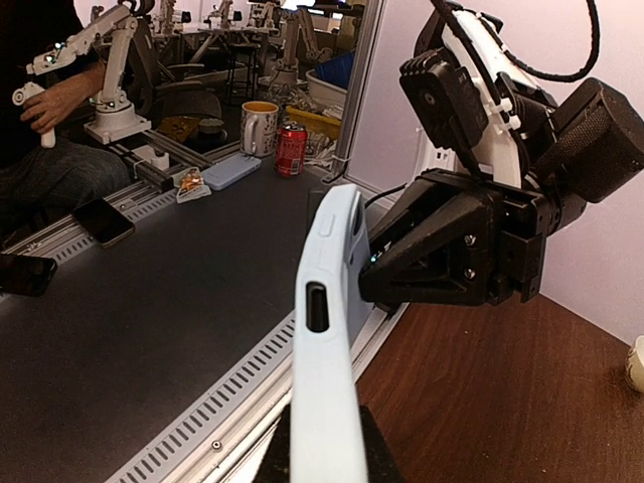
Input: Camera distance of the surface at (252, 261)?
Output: It's roughly 53.0 cm from the lens.
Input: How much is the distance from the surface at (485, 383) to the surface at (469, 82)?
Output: Around 41.8 cm, point to point.
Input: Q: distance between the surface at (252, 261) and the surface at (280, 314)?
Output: Around 11.1 cm, point to point.
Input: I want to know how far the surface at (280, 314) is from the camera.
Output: Maybe 46.1 cm.
